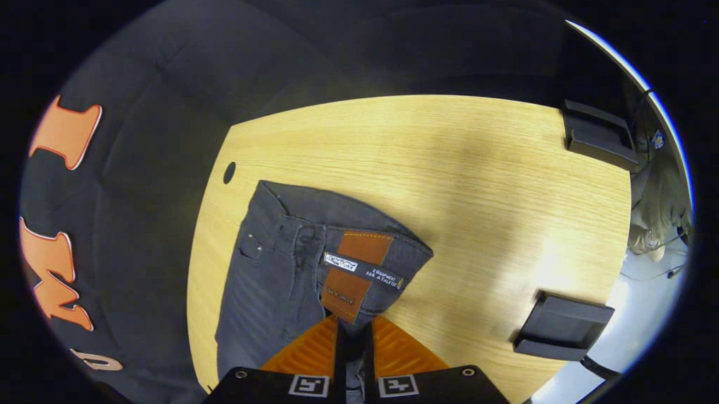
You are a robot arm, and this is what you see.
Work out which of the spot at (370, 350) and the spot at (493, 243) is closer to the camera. The spot at (370, 350).
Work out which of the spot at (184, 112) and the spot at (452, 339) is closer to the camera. The spot at (452, 339).
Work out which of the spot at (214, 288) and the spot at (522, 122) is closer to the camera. The spot at (522, 122).
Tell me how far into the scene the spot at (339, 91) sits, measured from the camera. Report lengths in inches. 27.3 inches or so.
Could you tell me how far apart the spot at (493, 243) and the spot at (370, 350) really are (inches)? Somewhere around 5.0 inches.
